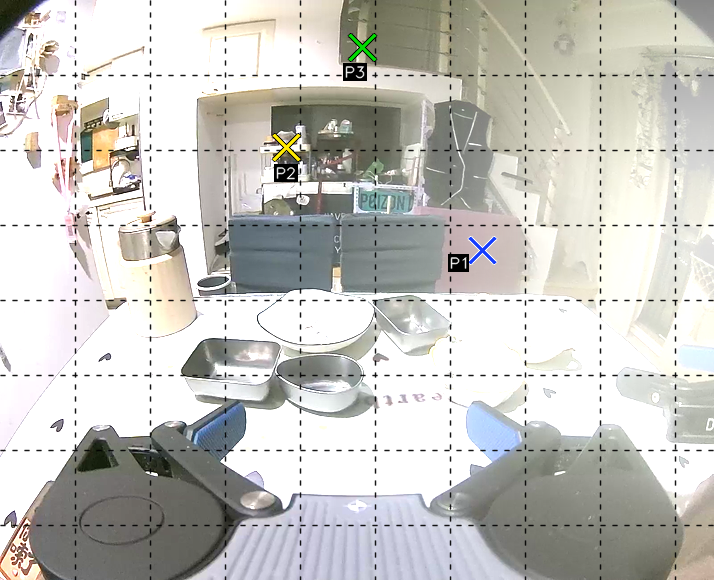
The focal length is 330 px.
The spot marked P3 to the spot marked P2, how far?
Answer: 30.6 inches.
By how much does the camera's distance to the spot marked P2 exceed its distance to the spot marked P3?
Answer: 15.2 inches.
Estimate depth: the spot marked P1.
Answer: 74.5 inches.
